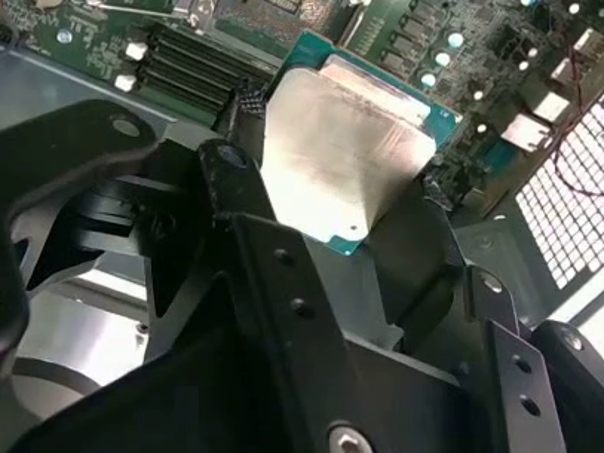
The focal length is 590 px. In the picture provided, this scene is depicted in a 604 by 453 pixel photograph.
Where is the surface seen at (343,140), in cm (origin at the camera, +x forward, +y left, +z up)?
(14.3, -1.0, 2.1)

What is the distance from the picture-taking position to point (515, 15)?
0.307 m

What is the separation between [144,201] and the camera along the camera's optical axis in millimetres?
103

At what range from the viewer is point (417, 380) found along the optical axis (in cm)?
8.7

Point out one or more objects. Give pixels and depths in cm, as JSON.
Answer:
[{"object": "cpu", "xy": [346, 158], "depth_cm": 14.6}]

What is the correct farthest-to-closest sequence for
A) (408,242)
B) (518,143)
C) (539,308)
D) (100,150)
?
1. (518,143)
2. (539,308)
3. (408,242)
4. (100,150)

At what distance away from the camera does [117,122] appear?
3.93 inches

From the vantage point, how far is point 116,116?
10.1cm

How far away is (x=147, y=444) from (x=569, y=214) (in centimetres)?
27.4

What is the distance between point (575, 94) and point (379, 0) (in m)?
0.116

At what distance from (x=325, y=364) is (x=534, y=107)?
28.2cm

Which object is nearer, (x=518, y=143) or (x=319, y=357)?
(x=319, y=357)

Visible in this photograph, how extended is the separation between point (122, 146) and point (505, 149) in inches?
11.62

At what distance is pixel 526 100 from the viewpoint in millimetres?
321

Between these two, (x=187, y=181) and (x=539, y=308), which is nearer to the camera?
(x=187, y=181)

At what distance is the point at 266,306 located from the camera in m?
0.075

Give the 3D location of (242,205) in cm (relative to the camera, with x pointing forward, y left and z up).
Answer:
(9.7, 1.0, 0.3)

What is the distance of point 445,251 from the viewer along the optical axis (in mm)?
128
